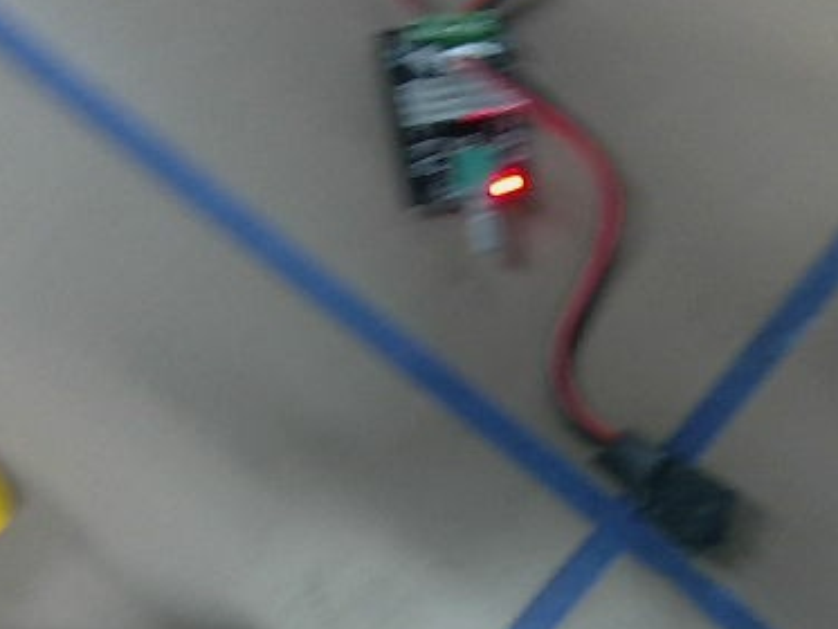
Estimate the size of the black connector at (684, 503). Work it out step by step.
Physical span ≈ 4.1 cm
Endpoints: (604, 450), (729, 533)
Span in the image = sqrt((729 - 604)^2 + (533 - 450)^2) = 150 px
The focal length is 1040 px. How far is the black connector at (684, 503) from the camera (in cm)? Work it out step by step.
Depth = focal length * physical span / span in the image = 1040 * 4.1 / 150 = 28.4 cm
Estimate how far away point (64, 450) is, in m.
0.29
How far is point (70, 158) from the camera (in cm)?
29.3
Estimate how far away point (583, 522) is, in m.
0.29
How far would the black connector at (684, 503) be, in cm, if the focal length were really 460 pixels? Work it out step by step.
Depth = focal length * physical span / span in the image = 460 * 4.1 / 150 = 12.6 cm
